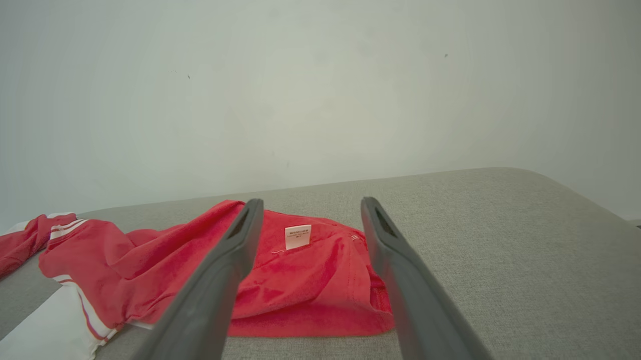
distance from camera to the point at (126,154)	0.653 m.
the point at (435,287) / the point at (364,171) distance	0.559 m.
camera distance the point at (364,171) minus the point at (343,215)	0.264 m.
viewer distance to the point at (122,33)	0.533 m.
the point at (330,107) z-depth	0.563 m.
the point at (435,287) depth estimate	0.072 m.
